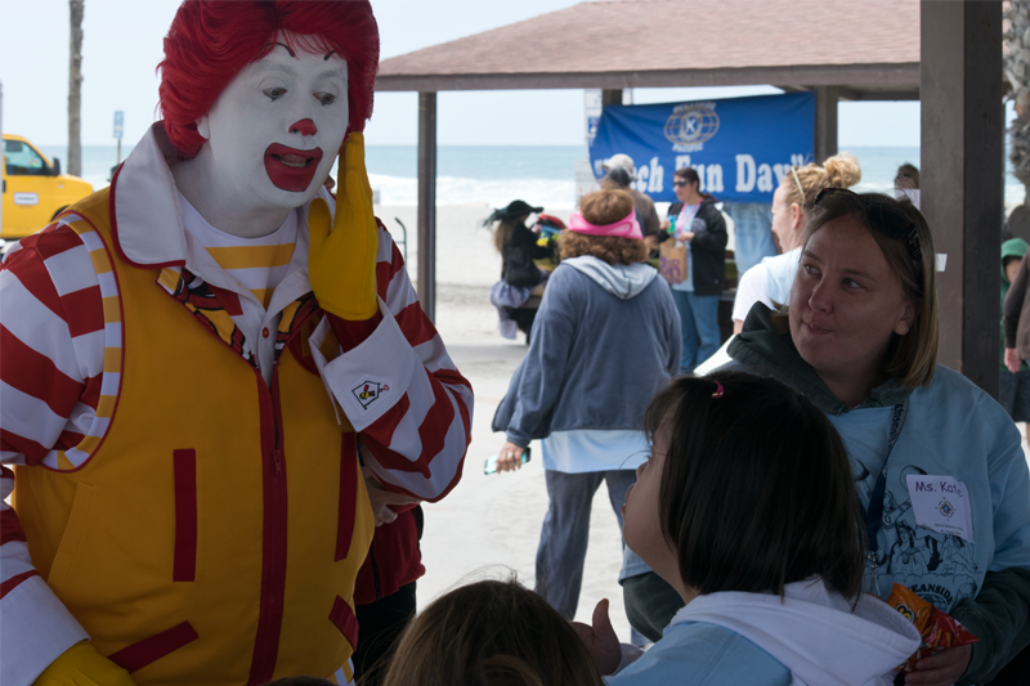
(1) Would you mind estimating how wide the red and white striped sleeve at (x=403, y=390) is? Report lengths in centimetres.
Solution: 17.4 centimetres
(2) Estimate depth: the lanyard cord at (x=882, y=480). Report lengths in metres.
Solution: 2.214 metres
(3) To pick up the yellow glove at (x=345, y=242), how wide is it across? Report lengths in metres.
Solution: 0.091 metres
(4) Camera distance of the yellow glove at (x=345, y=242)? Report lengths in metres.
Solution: 2.049 metres
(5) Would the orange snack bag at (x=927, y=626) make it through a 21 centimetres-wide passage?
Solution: yes
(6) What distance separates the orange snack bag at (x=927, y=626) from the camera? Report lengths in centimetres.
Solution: 206.7 centimetres
